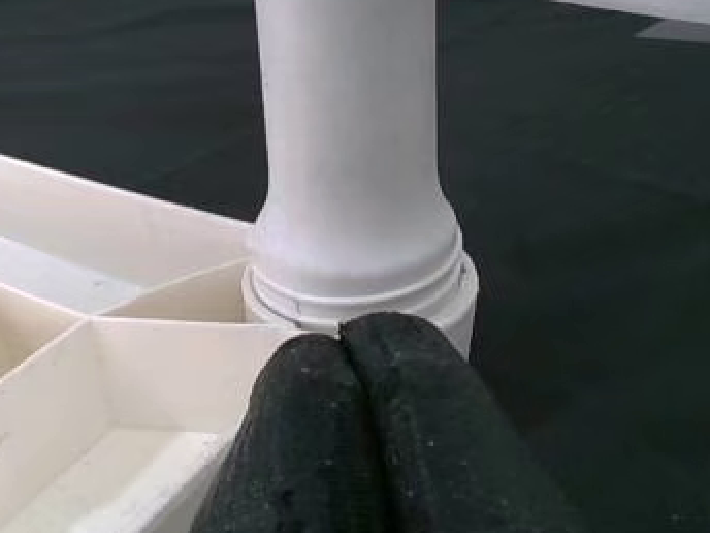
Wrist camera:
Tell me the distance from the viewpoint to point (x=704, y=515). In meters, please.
roughly 0.205m

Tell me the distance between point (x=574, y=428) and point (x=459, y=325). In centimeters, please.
roughly 4.7cm

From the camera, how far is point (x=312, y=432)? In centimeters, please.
roughly 7.1cm

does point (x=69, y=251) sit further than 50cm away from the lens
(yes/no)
no

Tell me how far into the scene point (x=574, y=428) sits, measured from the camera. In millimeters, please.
roughly 229mm

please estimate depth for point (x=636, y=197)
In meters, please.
roughly 0.345m

